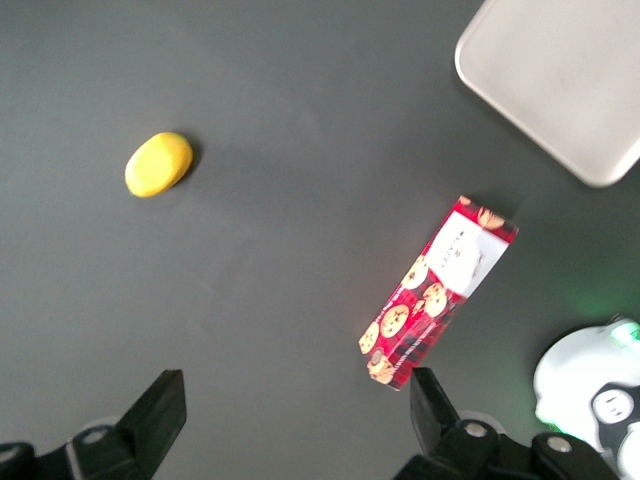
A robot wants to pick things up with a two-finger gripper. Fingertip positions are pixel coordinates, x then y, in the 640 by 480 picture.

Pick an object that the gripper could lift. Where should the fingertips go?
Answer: [[138, 142], [188, 185]]

